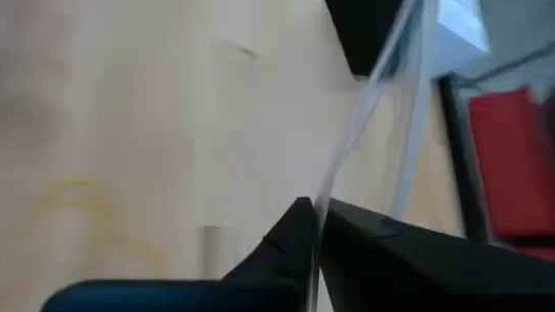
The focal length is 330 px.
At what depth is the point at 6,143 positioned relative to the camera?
0.181 m

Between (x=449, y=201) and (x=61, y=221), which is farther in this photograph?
(x=449, y=201)

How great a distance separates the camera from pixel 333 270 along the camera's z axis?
3.36 inches

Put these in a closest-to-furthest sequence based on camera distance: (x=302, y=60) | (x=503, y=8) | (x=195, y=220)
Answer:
(x=195, y=220), (x=302, y=60), (x=503, y=8)

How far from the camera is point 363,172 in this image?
347 mm

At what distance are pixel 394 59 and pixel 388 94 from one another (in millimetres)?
322

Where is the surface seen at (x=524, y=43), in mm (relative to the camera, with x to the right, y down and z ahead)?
(2591, -1177, 3420)

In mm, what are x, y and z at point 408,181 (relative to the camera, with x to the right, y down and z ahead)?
(151, 30, 383)

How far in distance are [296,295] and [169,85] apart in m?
0.234

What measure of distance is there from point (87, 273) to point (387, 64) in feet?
0.623

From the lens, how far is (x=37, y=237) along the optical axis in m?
0.178

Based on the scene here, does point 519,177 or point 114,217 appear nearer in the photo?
point 114,217

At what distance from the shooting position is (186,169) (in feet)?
0.776

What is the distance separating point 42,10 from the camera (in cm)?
20.8

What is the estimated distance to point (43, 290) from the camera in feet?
0.572

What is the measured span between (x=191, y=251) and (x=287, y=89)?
16.9cm

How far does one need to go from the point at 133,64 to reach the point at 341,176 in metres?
0.207

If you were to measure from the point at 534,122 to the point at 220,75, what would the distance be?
130.9 centimetres

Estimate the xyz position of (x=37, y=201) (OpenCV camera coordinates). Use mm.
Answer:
(-132, 25, 182)

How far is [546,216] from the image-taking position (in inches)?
42.41

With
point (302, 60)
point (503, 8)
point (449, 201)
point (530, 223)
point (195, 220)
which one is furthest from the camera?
point (503, 8)

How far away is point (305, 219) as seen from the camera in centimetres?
8.5

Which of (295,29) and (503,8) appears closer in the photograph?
(295,29)
